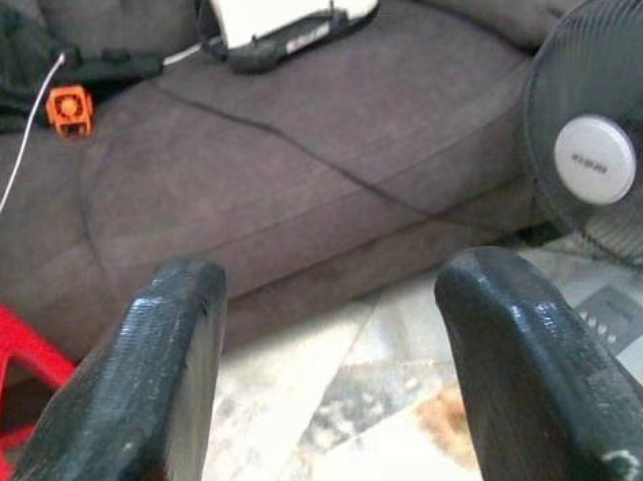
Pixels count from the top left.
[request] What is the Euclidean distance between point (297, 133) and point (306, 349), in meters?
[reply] They're about 0.432m apart.
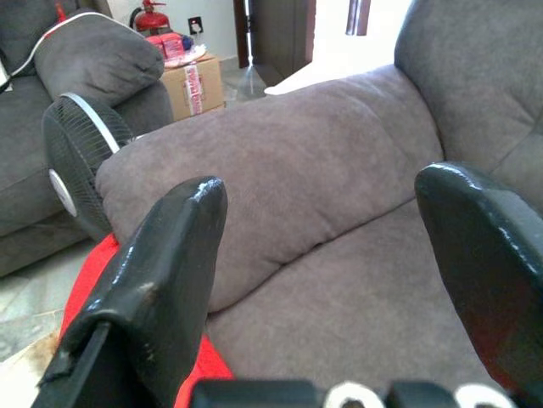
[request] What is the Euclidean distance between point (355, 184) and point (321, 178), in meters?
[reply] They're about 0.062m apart.
